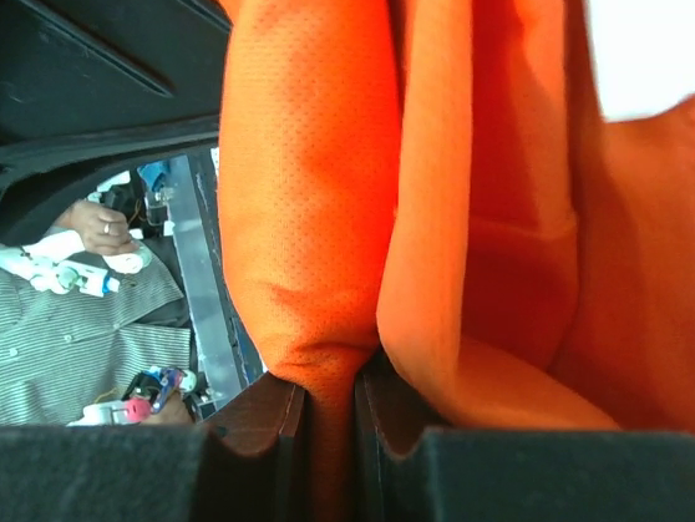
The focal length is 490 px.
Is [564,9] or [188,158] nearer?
[564,9]

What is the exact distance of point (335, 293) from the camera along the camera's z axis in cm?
9.4

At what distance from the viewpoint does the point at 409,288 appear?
0.284 ft

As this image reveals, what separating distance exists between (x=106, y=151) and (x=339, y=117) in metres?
0.067

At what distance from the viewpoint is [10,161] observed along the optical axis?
0.116 metres

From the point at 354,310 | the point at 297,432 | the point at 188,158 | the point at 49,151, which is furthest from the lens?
the point at 188,158

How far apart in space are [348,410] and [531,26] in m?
0.078

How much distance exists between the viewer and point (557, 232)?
0.092 meters

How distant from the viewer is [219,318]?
0.516 metres

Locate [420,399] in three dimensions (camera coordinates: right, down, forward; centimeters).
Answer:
(1.3, 2.6, 9.0)

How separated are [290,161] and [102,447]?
6.8cm

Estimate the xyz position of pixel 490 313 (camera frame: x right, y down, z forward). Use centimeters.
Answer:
(3.0, 1.1, 10.3)

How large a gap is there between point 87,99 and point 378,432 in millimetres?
107

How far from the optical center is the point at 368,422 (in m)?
0.079

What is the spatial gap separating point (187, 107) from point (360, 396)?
83mm

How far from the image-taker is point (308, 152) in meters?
0.092

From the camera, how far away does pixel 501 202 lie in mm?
97

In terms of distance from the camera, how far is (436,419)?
81 mm

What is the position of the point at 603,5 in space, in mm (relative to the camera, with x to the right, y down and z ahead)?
(38, -38, 74)

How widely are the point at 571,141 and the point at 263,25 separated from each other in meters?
0.059

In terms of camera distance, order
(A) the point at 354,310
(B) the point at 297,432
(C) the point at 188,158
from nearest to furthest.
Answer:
1. (B) the point at 297,432
2. (A) the point at 354,310
3. (C) the point at 188,158

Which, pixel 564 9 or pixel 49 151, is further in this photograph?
pixel 49 151

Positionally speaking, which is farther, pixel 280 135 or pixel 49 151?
pixel 49 151
